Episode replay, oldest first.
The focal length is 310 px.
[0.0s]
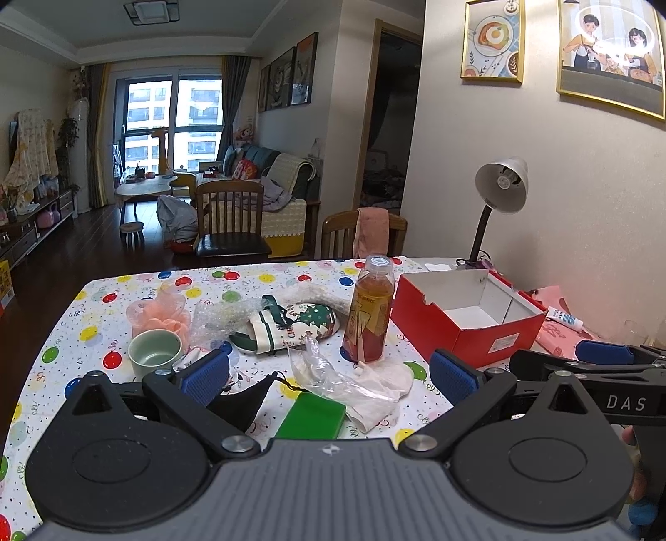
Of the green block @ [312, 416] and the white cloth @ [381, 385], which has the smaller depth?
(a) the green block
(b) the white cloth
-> (a) the green block
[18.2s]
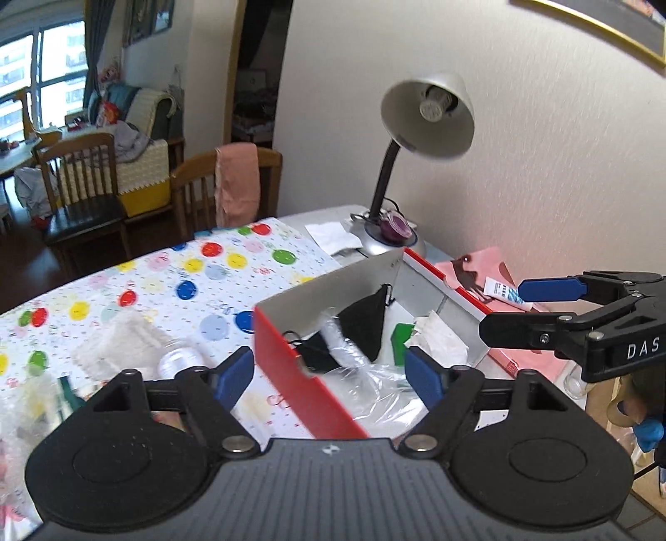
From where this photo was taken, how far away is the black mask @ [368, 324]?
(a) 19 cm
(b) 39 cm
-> (b) 39 cm
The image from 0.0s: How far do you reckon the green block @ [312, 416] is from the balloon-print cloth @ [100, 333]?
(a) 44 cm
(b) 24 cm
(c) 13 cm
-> (a) 44 cm
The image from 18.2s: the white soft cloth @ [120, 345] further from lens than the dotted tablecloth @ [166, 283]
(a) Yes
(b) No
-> (b) No
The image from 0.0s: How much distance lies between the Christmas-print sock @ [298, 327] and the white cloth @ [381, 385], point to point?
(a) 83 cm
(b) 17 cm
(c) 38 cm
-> (b) 17 cm
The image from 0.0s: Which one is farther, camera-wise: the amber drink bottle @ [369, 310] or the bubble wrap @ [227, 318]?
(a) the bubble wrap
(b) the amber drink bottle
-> (a) the bubble wrap
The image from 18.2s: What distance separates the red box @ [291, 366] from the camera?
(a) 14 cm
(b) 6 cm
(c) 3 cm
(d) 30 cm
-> (d) 30 cm
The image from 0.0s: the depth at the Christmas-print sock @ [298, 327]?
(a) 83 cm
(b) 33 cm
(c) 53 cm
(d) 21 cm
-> (c) 53 cm
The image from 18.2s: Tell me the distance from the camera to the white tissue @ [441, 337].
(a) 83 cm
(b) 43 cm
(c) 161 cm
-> (b) 43 cm
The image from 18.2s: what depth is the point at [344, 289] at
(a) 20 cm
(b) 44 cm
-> (b) 44 cm
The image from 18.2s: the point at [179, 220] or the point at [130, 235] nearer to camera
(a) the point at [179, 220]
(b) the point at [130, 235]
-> (a) the point at [179, 220]
